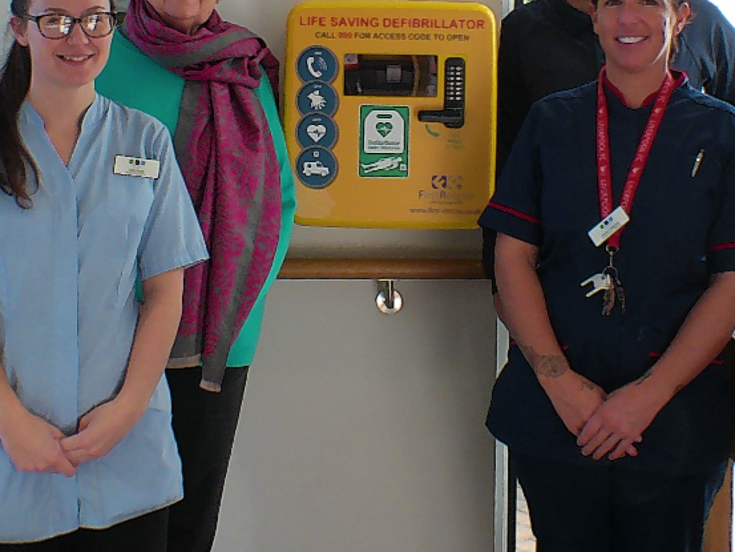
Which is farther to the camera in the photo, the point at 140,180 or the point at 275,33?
the point at 275,33

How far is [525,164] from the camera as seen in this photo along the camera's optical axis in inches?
85.9

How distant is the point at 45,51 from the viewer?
1.91 metres

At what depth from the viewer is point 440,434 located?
2799 mm

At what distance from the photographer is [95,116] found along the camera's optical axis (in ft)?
6.45

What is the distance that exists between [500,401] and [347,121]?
0.69 m

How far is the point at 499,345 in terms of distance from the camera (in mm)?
2802

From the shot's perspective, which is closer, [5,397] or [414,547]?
[5,397]

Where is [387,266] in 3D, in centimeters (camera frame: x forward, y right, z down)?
(261, 4, -2)

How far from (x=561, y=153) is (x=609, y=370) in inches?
15.3

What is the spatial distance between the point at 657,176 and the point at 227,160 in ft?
2.63

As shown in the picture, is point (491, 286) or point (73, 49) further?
point (491, 286)

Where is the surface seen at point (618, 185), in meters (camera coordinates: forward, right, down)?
(2.08, 0.44, -0.16)

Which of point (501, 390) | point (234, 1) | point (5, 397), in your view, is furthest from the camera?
point (234, 1)

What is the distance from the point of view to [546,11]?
2522mm

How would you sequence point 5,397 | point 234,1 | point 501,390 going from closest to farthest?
1. point 5,397
2. point 501,390
3. point 234,1

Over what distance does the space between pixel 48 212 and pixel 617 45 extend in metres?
0.99

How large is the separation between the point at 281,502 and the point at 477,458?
18.3 inches

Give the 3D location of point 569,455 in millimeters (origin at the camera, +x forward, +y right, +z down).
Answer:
(2102, 350, 308)

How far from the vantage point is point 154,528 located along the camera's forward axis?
204 cm

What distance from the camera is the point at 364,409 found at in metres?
2.79

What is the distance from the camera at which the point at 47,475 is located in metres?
1.91

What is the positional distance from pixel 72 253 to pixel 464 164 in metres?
0.95
